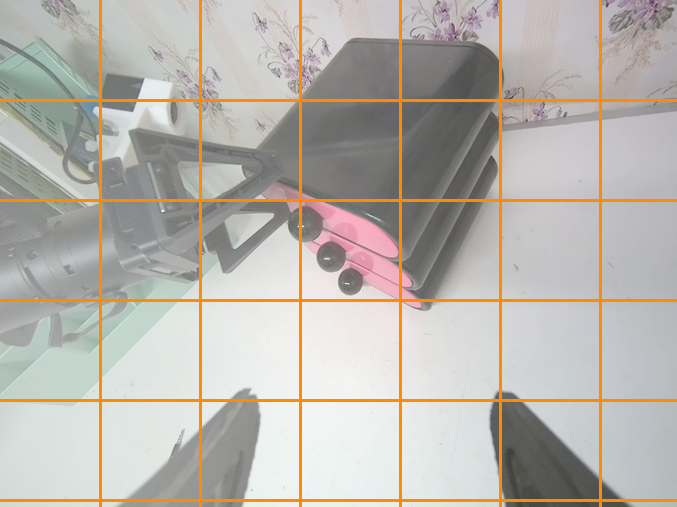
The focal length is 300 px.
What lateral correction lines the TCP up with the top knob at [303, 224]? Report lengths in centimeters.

left: 5.6

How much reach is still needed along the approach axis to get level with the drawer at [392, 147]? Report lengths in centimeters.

18.0

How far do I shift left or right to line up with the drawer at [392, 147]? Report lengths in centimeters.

right: 1.7

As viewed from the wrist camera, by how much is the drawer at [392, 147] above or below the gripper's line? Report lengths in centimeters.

up: 4.0

